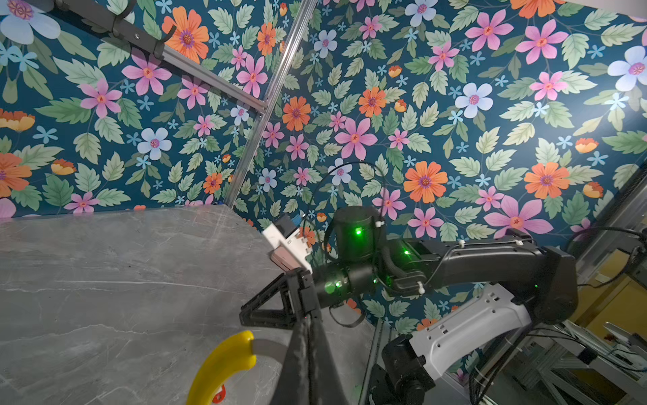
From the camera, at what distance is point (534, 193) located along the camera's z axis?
591 millimetres

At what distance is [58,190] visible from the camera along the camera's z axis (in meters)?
0.50

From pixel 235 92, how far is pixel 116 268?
1.792ft

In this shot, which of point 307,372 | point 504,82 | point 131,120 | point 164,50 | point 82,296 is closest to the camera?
point 307,372

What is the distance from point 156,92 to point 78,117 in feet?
0.54

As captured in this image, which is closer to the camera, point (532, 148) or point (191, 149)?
point (532, 148)

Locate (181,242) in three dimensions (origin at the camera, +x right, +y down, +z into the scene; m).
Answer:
(-0.348, 0.094, 0.612)

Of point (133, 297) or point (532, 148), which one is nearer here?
point (133, 297)

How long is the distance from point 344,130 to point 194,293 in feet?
2.07

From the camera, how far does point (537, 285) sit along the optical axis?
1.178 feet

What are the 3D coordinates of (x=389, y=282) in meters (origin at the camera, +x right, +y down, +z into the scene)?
(0.113, 0.104, 0.323)

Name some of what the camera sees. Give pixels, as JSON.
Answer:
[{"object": "keyring", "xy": [220, 395]}]

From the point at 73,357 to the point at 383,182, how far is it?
0.76 meters

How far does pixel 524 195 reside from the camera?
23.58 inches

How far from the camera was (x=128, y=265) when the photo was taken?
474mm

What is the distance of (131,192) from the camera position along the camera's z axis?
63.1 centimetres

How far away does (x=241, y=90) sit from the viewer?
0.73 m

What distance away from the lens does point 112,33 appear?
0.42 metres
